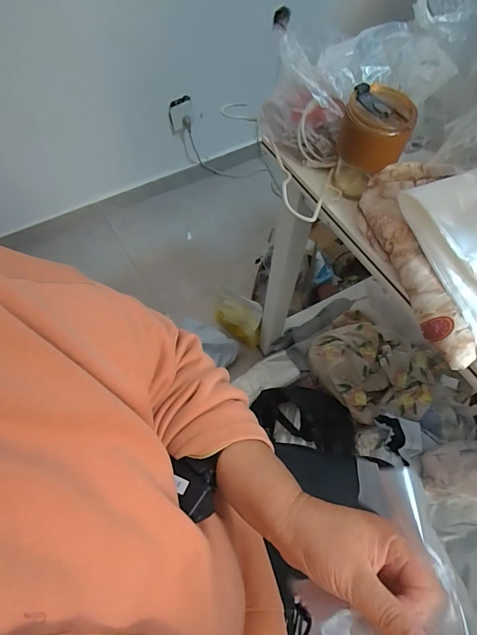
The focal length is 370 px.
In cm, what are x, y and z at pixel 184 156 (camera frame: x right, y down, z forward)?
(-21.1, -62.9, 142.5)

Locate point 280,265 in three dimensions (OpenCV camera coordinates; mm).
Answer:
(134, -167, 1168)

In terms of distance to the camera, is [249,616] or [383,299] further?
[383,299]

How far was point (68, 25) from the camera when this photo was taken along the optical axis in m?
0.932

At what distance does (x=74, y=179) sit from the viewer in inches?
53.47

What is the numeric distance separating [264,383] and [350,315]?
33.6 centimetres

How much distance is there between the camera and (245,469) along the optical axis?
31.5 centimetres

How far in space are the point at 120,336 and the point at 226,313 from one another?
866 millimetres

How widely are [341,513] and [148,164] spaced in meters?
1.413

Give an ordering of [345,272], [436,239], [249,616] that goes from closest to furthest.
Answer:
[249,616]
[436,239]
[345,272]

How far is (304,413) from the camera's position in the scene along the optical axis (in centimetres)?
94.2

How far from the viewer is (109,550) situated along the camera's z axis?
23.8 centimetres

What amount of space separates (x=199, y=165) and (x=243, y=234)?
35.3cm

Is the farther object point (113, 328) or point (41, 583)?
point (113, 328)

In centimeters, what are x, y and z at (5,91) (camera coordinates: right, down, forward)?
(-68.3, -66.4, 107.0)

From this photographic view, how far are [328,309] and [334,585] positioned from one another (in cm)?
94.6

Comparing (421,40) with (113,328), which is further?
(421,40)

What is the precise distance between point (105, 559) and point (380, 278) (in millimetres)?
1069

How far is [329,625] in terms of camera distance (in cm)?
24.7

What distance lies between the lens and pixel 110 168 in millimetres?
1369

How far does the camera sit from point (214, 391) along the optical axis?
0.351m

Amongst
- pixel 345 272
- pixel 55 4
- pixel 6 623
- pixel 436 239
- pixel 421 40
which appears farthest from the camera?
pixel 345 272

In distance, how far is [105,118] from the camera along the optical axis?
121.6cm
